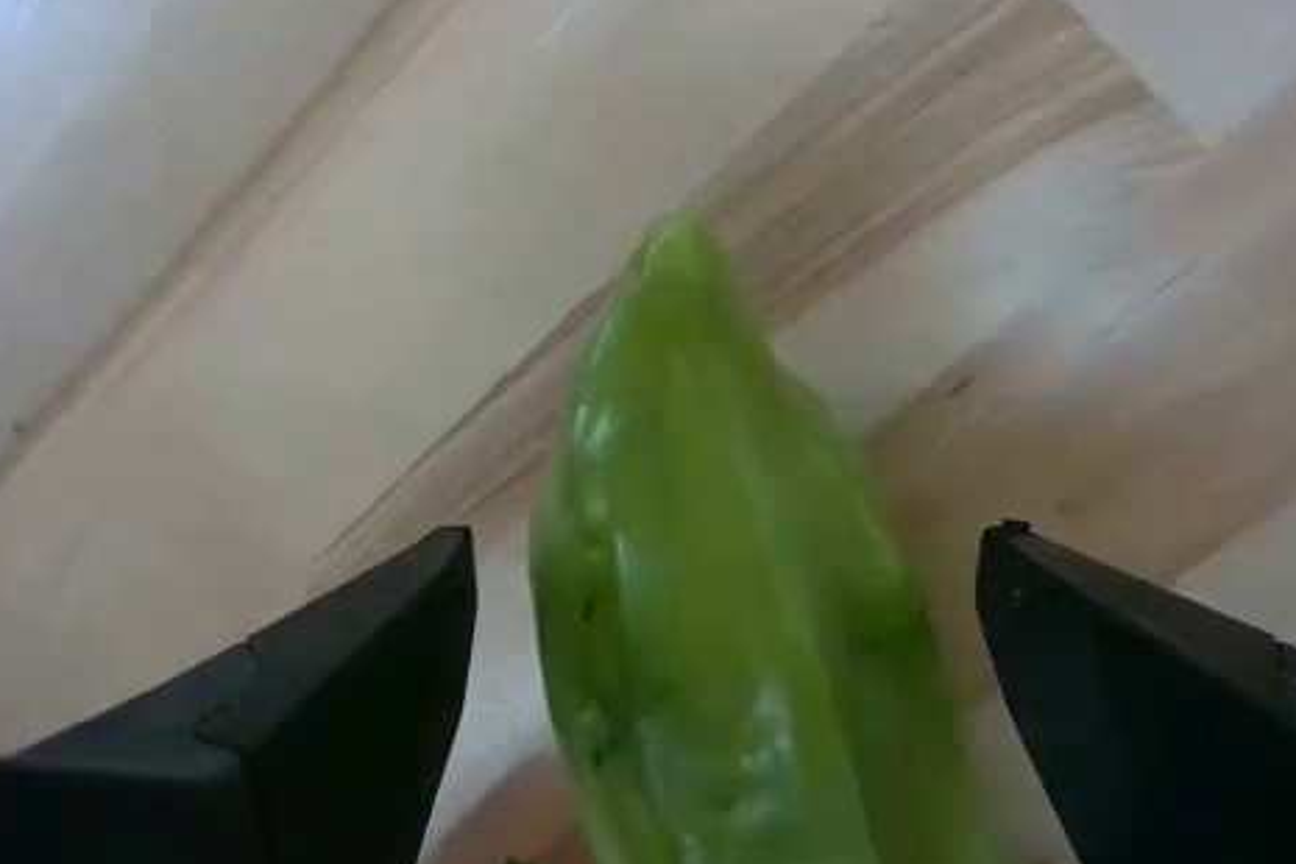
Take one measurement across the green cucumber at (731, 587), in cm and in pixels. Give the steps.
Physical span ≈ 4.2 cm
Endpoints: (540, 640), (892, 544)
Apparent span = √((892 - 540)² + (640 - 544)²) = 365 px
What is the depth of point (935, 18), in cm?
12.4
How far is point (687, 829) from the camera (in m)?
0.096
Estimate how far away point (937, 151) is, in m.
0.126
